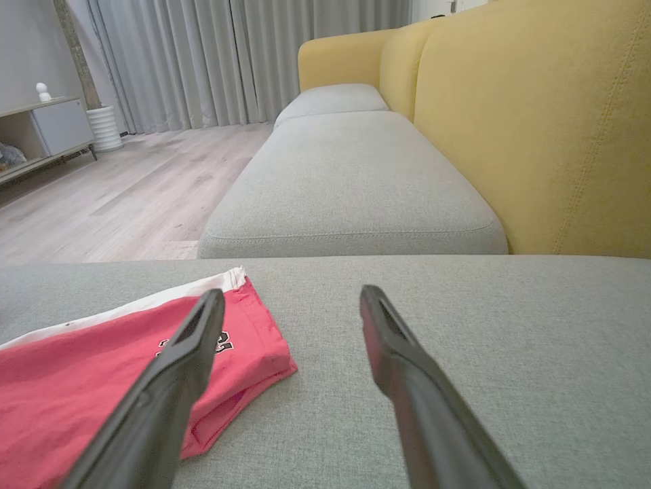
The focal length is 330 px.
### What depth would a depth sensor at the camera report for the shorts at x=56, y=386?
approximately 0.8 ft

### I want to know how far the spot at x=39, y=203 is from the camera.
approximately 6.2 ft

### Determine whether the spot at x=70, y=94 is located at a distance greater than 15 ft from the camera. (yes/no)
no

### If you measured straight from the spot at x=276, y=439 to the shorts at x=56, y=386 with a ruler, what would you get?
approximately 0.6 ft

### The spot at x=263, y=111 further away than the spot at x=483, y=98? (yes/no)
yes

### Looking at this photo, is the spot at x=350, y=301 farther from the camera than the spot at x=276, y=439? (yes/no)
yes

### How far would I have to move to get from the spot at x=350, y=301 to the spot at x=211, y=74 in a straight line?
approximately 12.5 ft

